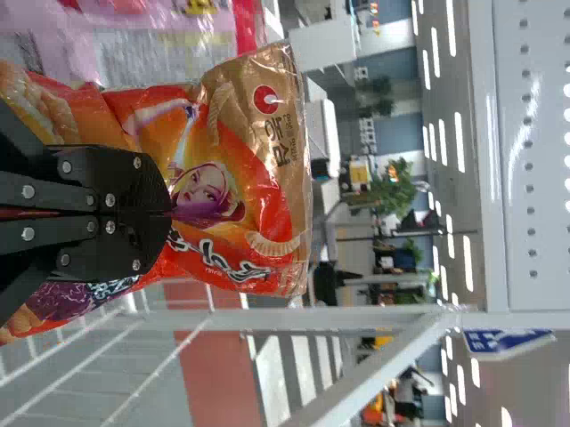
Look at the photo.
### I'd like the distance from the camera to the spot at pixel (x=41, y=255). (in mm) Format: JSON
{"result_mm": 107}

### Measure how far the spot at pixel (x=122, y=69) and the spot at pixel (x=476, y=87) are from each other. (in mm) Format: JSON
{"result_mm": 261}

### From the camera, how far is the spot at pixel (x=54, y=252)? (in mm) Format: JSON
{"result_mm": 111}

